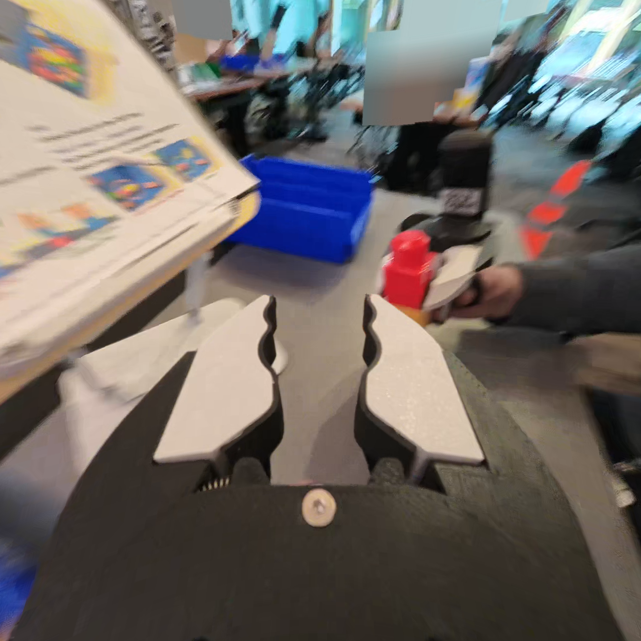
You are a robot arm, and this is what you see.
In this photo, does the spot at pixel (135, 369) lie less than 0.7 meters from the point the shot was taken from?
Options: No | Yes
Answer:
Yes
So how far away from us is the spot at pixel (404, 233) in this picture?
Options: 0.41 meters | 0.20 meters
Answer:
0.20 meters
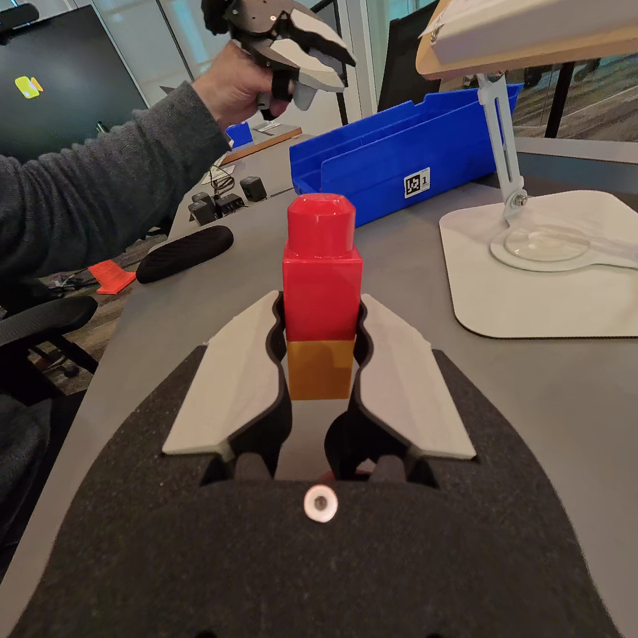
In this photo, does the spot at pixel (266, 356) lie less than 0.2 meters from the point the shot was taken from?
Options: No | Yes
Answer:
Yes
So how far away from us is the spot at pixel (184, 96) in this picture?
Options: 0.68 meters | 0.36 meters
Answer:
0.36 meters
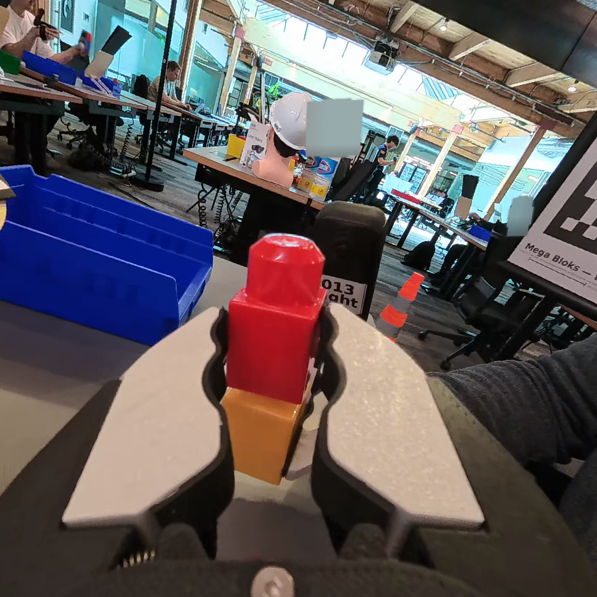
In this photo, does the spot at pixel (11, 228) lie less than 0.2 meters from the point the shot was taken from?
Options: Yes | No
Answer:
No
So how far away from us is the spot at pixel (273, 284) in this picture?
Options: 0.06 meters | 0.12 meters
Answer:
0.12 meters
